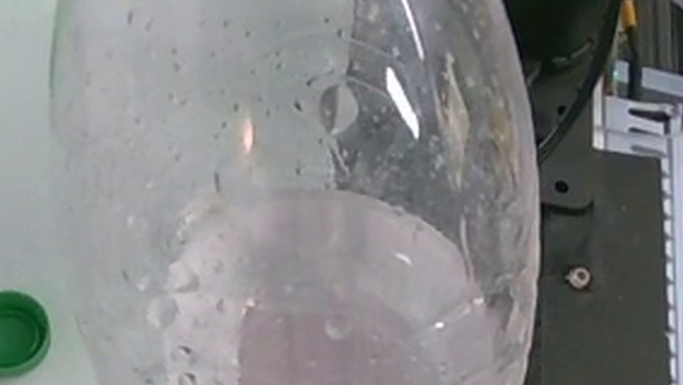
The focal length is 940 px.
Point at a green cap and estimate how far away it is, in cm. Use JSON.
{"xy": [8, 321], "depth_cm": 34.8}
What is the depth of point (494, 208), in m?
0.101
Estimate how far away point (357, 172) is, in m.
0.088
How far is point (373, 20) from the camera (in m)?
0.087
